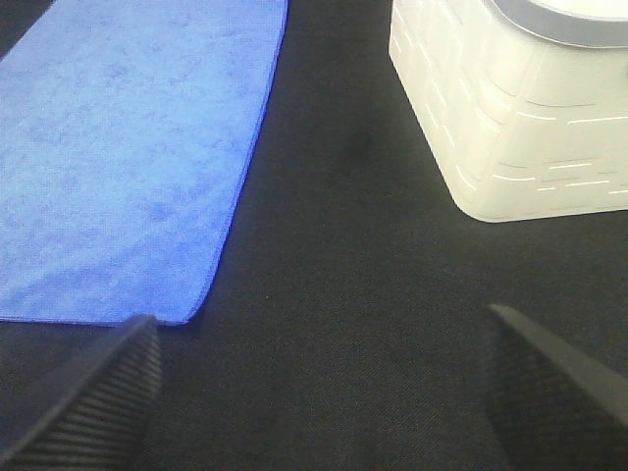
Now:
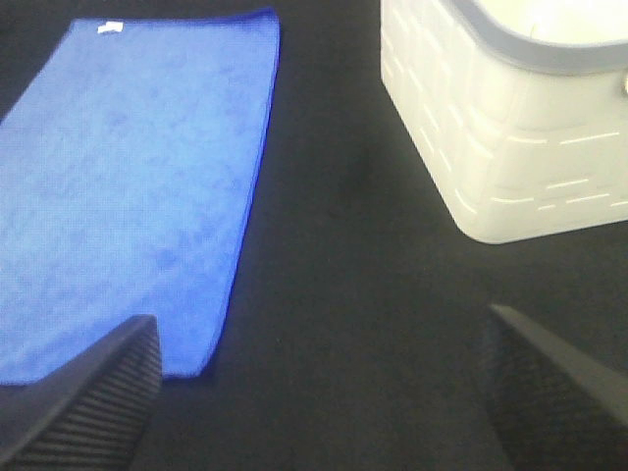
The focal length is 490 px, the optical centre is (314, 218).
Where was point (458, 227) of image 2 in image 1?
[456, 203]
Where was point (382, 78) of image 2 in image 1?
[389, 53]
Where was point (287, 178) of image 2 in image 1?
[287, 143]
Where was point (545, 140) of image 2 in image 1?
[552, 116]
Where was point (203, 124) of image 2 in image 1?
[205, 83]
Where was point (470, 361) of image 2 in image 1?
[457, 333]
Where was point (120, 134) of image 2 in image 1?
[119, 86]
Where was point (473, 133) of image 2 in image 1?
[481, 106]
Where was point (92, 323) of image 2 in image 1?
[80, 269]
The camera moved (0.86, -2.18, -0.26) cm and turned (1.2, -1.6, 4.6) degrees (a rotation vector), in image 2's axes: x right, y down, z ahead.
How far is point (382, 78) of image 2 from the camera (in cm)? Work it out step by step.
In image 1: (389, 53)
Lens distortion: small
Without the rotation = (389, 53) rotated by (-1.2, 1.6, -4.6) degrees = (389, 58)
Disparity in y = 58 − 78 = -20 px
Pixels from centre = 58 − 218 = -160 px
Depth = (focal length × move down − pixels from centre × move ahead) / disparity = (490 × (-2.18) − (-160) × (-0.26)) / (-20) = (-1068.2 − 41.6) / (-20) = -1109.8 / (-20) = 55.5 cm
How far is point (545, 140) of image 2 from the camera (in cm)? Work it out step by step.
In image 1: (552, 116)
Lens distortion: small
Without the rotation = (552, 116) rotated by (-1.2, 1.6, -4.6) degrees = (559, 106)
Disparity in y = 106 − 140 = -34 px
Pixels from centre = 106 − 218 = -112 px
Depth = (focal length × move down − pixels from centre × move ahead) / disparity = (490 × (-2.18) − (-112) × (-0.26)) / (-34) = (-1068.2 − 29.12) / (-34) = -1097.32 / (-34) = 32.3 cm
